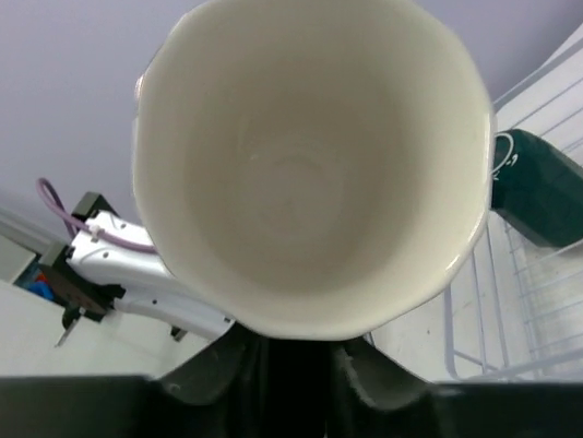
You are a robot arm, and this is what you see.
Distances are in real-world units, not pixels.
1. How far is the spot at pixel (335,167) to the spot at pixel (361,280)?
About 0.040 m
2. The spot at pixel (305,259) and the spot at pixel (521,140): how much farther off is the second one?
About 0.241 m
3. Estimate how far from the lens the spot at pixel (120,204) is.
About 0.758 m
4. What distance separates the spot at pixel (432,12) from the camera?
About 0.634 m
